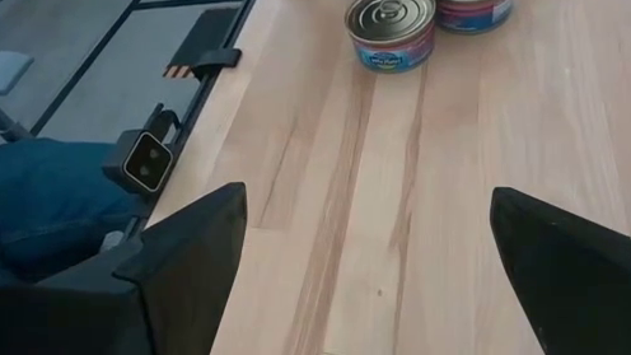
Does the plain-lidded tin @ [391, 14] appear on the left or right relative to the tool tip?
=> right
